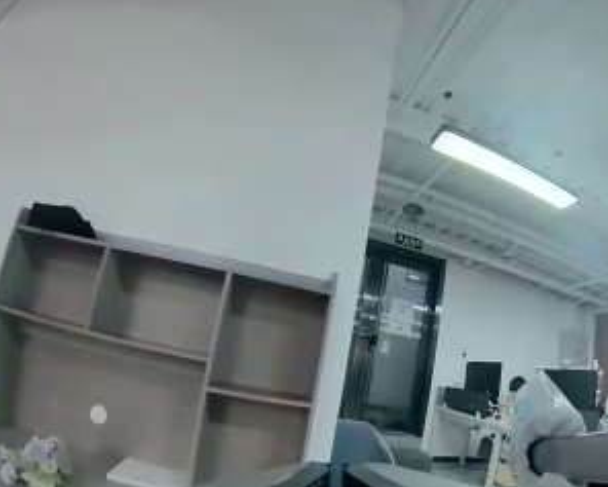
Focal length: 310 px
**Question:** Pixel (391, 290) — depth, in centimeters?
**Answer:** Its depth is about 391.3 cm.

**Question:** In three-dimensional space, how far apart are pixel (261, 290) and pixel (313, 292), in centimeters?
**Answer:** Approximately 16.9 cm.

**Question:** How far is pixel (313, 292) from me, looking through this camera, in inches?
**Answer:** 30.4 in or so.

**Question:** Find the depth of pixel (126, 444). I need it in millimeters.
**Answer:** About 688 mm from the camera.

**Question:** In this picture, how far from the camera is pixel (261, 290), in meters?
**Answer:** Roughly 0.862 m from the viewpoint.

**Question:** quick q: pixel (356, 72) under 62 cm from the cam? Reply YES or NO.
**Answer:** NO

